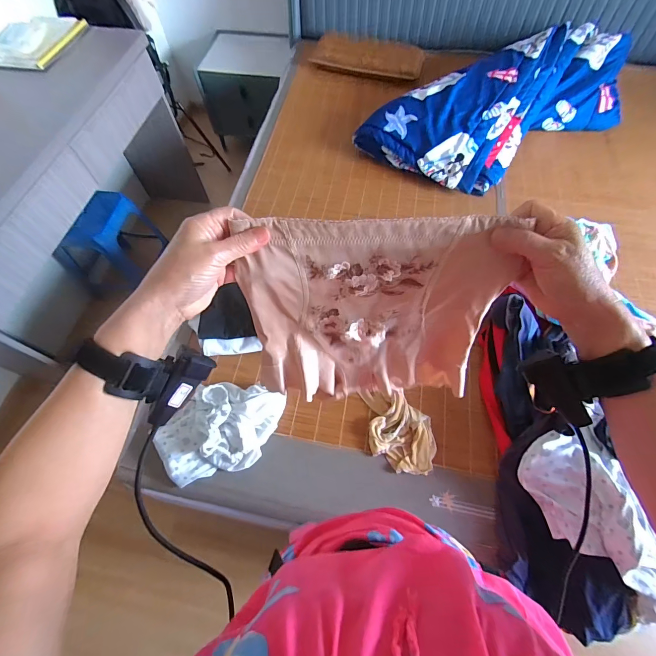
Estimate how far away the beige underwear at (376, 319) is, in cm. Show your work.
Opposite edges: (234, 277), (521, 273)
True size: about 36.6 cm
Size in pixels = sqrt((521 - 234)^2 + (277 - 273)^2) = 287 px
Focal length: about 340 px
Depth = focal length * true size / size in pixels = 340 * 36.6 / 287 = 43.4 cm
